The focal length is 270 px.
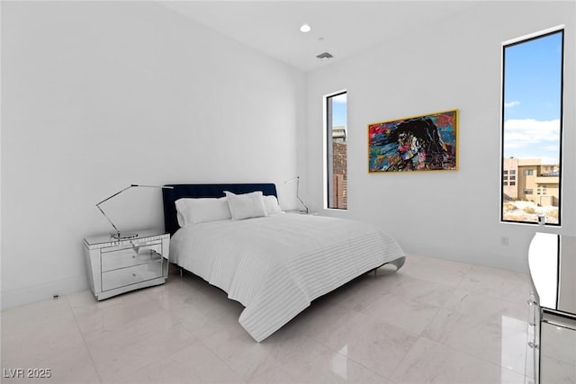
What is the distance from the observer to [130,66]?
309 centimetres

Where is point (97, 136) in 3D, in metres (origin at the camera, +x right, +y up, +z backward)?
(-2.02, 0.59, -2.86)

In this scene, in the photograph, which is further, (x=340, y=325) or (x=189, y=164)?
(x=189, y=164)

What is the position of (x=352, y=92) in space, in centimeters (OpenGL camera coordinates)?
(110, 171, -461)

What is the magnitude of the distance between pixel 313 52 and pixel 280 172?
209cm

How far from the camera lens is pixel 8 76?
7.80ft

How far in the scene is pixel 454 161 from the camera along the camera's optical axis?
3564 mm

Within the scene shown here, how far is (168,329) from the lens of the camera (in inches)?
79.1

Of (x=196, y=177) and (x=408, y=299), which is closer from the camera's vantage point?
(x=408, y=299)

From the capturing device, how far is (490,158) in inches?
130

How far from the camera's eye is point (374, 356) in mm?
1680

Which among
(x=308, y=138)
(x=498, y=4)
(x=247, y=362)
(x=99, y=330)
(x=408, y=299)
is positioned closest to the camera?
(x=247, y=362)

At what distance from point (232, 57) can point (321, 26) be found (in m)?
1.39

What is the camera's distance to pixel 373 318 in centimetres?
214

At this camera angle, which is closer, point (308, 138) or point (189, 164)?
point (189, 164)

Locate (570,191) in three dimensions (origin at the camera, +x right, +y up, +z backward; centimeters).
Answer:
(297, 1, -284)

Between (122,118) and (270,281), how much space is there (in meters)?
2.53

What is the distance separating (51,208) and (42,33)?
165 centimetres

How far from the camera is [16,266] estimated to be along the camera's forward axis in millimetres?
2420

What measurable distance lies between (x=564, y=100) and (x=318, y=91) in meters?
3.42

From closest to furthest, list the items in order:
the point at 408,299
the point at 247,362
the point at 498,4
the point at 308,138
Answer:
the point at 247,362 < the point at 408,299 < the point at 498,4 < the point at 308,138

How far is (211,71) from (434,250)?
13.3ft

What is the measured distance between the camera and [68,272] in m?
2.70
